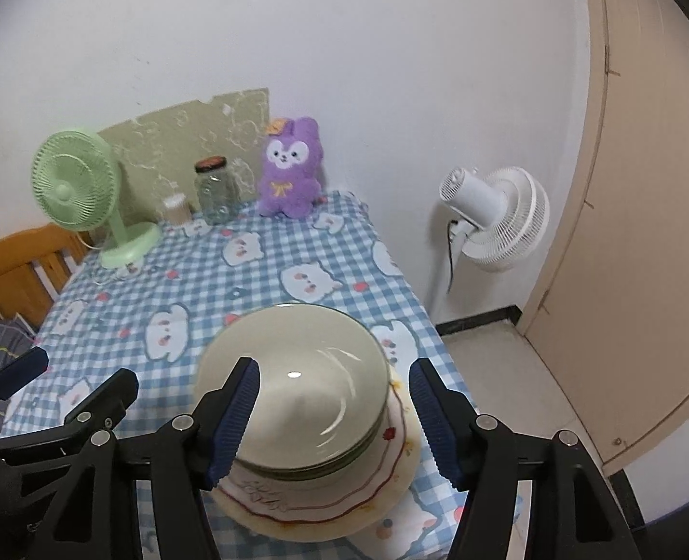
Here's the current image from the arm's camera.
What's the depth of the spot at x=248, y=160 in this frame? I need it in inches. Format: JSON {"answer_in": 25.0}
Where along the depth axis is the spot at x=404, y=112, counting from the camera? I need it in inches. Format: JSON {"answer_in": 25.4}
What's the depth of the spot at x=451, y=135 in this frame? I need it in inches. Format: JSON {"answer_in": 27.9}
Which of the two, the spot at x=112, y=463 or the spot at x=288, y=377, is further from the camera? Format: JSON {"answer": "spot at x=288, y=377"}
